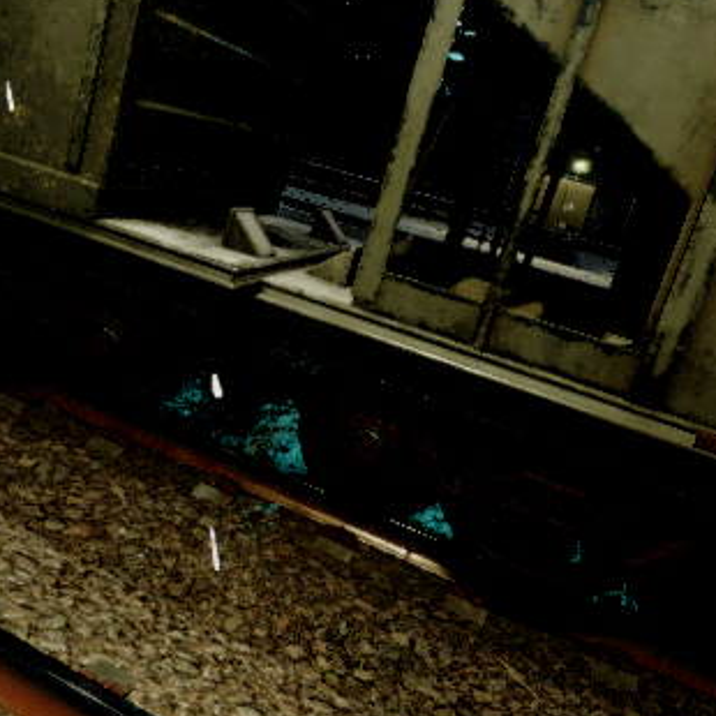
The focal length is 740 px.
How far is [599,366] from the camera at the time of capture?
3.71m

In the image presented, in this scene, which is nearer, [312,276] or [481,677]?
[481,677]

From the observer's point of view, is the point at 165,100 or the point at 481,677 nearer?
the point at 481,677

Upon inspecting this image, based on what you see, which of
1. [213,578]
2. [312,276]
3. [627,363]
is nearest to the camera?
[627,363]

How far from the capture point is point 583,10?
11.1ft

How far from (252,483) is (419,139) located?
2.39 metres

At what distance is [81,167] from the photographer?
4.21 m

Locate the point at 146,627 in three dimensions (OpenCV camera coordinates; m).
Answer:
(-0.99, 1.23, 3.44)

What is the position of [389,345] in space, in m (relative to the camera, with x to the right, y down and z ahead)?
(0.14, -0.08, 3.95)

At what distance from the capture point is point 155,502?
171 inches

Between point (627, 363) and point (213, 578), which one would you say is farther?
point (213, 578)

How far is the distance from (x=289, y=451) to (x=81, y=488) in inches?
67.6

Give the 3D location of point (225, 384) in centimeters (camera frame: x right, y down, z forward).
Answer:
(-121, 22, 653)

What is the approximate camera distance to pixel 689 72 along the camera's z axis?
11.0ft

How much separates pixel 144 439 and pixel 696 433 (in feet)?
10.7

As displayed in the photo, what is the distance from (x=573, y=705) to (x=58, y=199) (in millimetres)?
3892

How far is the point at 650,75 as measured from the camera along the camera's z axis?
11.1 ft

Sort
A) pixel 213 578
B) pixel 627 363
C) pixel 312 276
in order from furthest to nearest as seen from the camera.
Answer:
pixel 312 276, pixel 213 578, pixel 627 363

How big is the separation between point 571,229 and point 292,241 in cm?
2788

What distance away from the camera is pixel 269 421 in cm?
604

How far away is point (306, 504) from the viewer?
4689 mm

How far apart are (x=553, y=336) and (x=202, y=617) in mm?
2206

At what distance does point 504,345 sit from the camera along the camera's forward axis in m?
3.81
